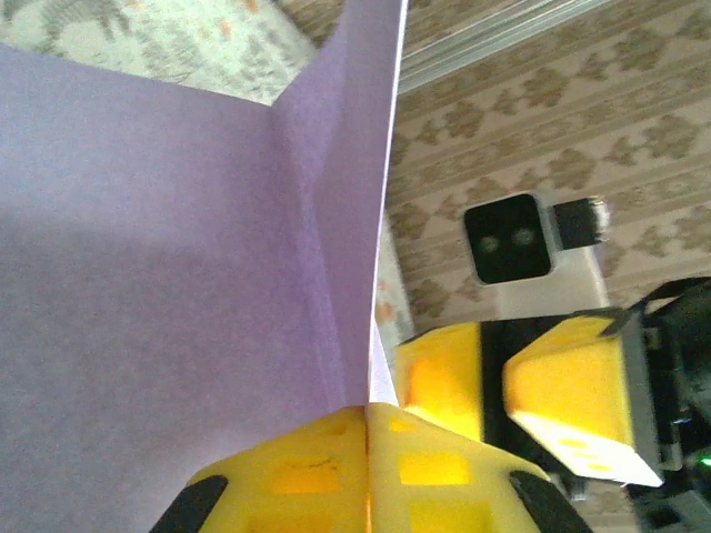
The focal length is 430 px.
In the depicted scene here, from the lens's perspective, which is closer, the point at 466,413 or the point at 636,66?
the point at 466,413

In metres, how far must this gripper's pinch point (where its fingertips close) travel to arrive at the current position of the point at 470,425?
0.10

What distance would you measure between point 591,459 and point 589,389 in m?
0.03

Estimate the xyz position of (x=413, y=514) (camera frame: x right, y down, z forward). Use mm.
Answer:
(7, 33, 58)

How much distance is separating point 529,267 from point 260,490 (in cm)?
17.5

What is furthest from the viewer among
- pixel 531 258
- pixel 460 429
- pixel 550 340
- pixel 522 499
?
pixel 531 258

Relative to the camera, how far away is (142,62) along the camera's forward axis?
0.30m

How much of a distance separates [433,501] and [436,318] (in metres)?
0.69

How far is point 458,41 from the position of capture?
0.71 meters

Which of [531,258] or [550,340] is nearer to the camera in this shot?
[550,340]

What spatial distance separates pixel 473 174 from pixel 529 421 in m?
0.65

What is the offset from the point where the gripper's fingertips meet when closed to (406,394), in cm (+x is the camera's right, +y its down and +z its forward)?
(1.4, 1.0, 5.7)

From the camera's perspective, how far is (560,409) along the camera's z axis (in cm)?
12.3

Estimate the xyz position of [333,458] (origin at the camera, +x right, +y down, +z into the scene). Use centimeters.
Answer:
(-0.4, 3.1, 7.0)

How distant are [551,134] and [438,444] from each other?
2.343 ft

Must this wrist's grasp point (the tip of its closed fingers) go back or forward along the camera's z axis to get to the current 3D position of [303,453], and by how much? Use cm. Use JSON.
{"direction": "back", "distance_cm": 2.2}

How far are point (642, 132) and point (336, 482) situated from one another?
739 millimetres

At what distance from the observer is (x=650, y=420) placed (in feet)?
0.47

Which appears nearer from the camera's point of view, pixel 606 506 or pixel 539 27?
pixel 606 506

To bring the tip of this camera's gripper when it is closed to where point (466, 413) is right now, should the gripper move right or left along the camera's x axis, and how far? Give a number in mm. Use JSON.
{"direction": "right", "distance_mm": 41}

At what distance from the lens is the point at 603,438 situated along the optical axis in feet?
0.40

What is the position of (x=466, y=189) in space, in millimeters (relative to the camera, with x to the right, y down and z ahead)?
(180, -131, 730)

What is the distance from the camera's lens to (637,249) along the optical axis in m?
0.62

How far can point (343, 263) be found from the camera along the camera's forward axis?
11.8 centimetres

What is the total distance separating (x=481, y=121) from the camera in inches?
28.55

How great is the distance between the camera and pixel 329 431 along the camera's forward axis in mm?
78

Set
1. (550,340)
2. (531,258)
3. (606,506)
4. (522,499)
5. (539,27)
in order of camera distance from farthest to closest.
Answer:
1. (539,27)
2. (606,506)
3. (531,258)
4. (550,340)
5. (522,499)
